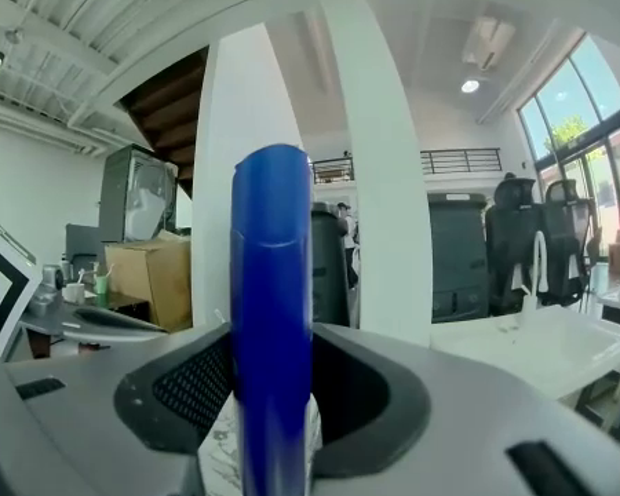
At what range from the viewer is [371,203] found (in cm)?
60.9

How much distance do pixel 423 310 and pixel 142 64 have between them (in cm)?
234.6

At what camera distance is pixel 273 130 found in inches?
79.37

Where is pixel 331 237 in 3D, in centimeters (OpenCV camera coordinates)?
(10.1, -4.8, 99.1)

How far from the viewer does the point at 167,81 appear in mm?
1283

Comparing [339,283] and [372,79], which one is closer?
[372,79]

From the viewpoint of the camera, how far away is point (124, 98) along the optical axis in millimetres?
1338

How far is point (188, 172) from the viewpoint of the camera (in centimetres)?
216.0

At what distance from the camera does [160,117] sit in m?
1.598

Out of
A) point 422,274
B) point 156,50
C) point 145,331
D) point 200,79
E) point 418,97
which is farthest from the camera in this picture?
point 418,97

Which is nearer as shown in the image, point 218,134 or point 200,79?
point 218,134

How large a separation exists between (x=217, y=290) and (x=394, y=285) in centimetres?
90.1

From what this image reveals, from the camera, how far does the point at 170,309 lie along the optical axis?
90.4 centimetres

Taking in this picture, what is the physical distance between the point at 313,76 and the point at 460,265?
15.616 feet

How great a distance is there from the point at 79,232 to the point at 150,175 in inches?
67.52

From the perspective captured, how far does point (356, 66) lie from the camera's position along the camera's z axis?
59.7 centimetres

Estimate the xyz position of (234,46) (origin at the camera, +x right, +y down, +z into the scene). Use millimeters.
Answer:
(-541, -1633, 1157)
